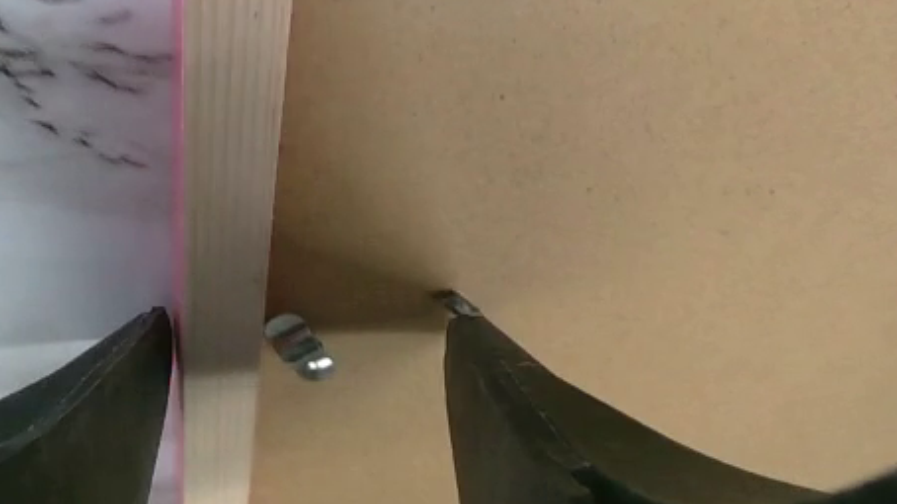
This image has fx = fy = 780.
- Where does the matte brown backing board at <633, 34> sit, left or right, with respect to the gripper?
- Right!
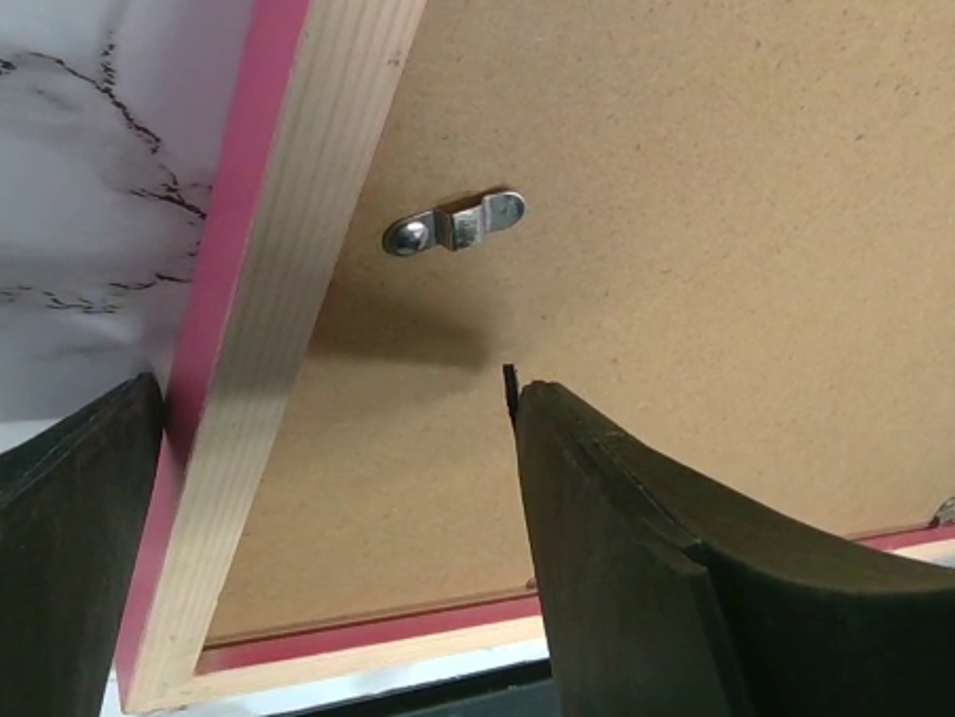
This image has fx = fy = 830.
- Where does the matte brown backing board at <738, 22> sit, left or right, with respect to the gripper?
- Right!
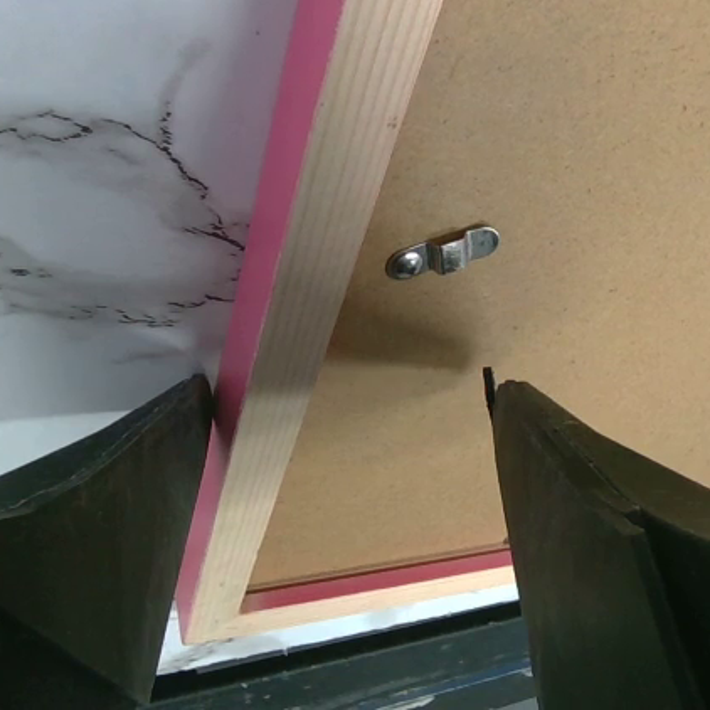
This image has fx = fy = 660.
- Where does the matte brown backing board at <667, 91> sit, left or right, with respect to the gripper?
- Right!
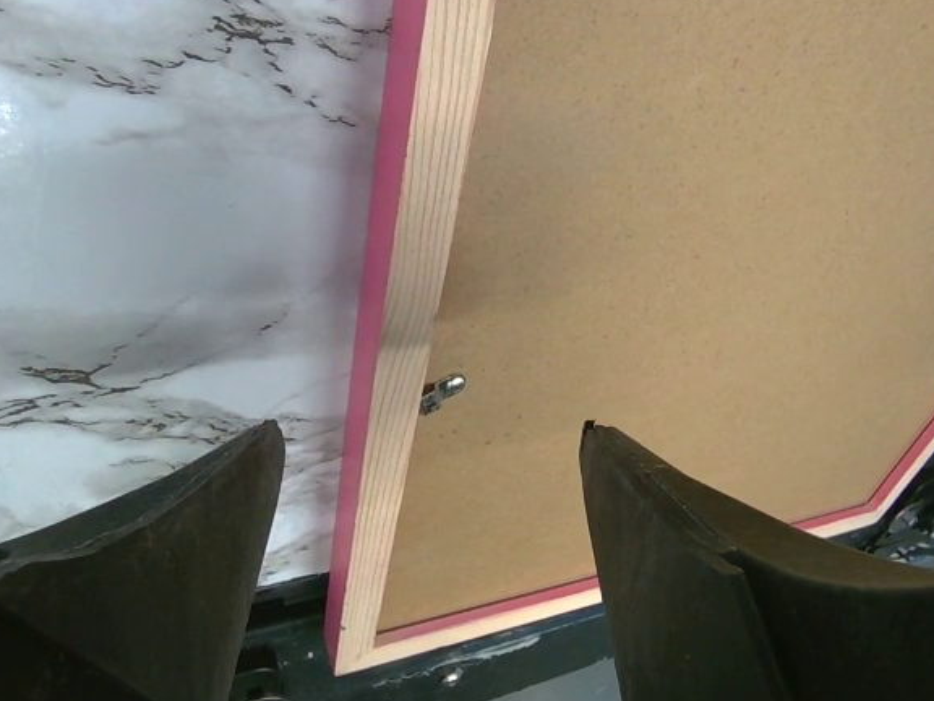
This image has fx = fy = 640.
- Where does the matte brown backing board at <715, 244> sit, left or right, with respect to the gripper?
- Right!
